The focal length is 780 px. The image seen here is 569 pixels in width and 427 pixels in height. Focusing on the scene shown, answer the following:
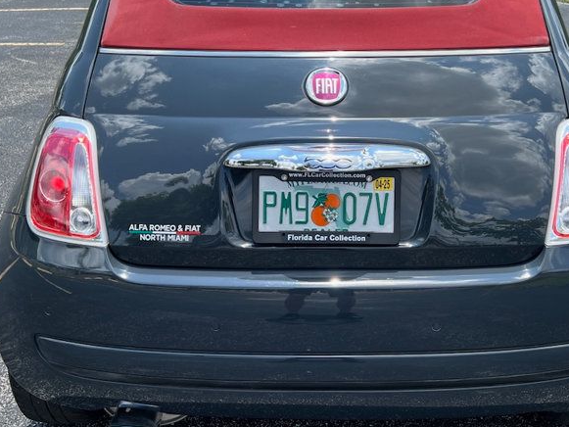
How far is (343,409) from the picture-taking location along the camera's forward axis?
2.11 m

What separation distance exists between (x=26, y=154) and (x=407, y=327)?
155 inches

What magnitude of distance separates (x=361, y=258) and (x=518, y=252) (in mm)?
407

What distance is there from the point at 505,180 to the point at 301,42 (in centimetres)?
67

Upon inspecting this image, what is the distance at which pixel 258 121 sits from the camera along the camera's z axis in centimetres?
202

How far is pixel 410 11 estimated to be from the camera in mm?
2201

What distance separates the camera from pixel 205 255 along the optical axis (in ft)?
6.69

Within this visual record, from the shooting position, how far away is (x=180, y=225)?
203cm

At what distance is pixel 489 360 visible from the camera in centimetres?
201

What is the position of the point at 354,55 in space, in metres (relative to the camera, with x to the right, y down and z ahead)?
(0.19, -0.43, 2.12)

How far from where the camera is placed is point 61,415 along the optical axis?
2452 millimetres

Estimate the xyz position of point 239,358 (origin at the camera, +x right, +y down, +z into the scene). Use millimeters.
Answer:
(-113, 368, 2036)

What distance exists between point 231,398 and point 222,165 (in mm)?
614

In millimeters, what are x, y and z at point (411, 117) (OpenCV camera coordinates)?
(332, -251, 2016)

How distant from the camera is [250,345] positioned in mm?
2023

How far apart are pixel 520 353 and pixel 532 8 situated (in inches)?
39.3

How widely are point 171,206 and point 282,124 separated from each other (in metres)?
0.35

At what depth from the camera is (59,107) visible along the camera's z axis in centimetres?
218
